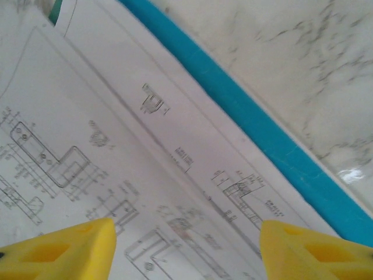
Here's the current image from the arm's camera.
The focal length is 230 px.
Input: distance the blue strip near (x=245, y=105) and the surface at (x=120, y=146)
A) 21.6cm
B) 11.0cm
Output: B
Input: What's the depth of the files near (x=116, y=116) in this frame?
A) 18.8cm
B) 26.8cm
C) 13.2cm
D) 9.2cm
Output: A
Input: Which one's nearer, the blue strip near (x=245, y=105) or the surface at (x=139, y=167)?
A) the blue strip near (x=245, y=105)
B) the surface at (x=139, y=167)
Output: A
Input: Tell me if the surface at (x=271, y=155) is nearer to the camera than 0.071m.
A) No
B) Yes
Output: A
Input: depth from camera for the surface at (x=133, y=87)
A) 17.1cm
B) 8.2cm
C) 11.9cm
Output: A
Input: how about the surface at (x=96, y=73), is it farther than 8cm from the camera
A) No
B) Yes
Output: B
